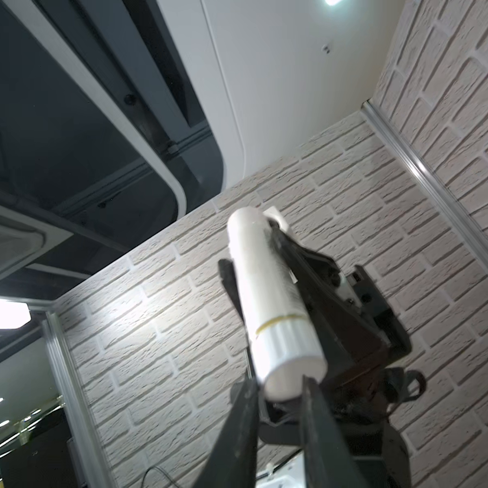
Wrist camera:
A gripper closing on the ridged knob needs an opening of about 2.2cm.
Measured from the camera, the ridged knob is 9.1cm away.
